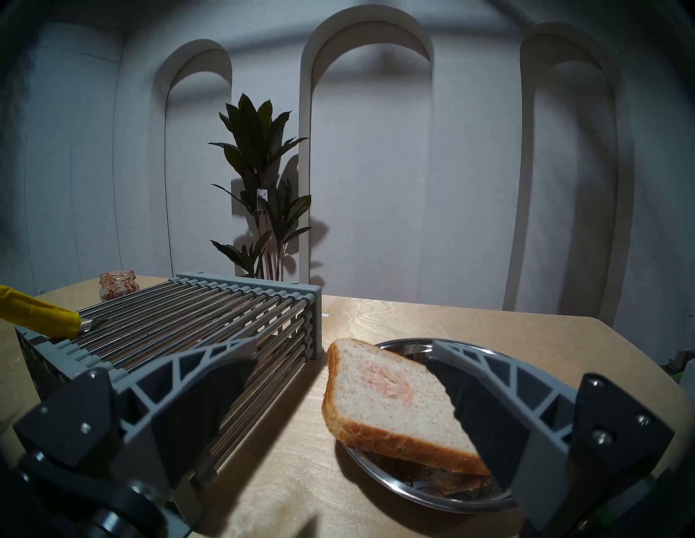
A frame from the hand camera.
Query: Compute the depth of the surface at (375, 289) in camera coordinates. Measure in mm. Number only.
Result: 1874
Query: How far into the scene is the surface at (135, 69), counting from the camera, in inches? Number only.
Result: 66
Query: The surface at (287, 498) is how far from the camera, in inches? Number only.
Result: 6
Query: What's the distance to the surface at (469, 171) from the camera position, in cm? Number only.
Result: 142
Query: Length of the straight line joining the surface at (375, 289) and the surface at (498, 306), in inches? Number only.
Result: 31
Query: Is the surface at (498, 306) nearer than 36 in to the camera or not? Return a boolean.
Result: false
